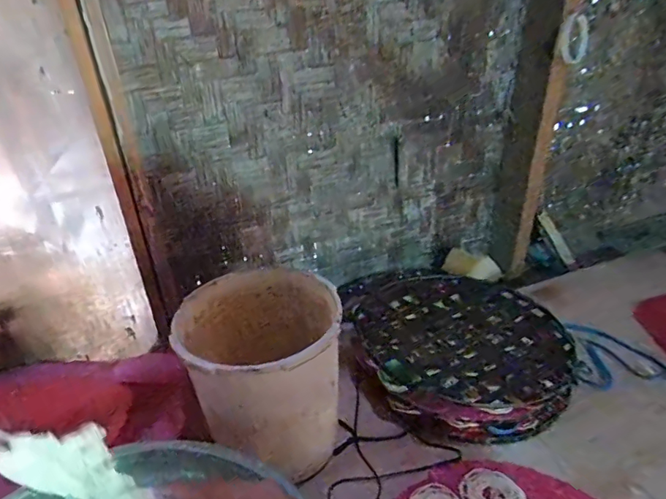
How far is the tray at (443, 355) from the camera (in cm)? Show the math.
Edges: (354, 355), (577, 356)
Physical size ≈ 40.2 cm
Size in the image = √((577 - 354)² + (356 - 355)²) = 223 px
Focal length ≈ 470 px
Distance = focal length × physical size / size in the image = 470 × 40.2 / 223 = 84.7 cm
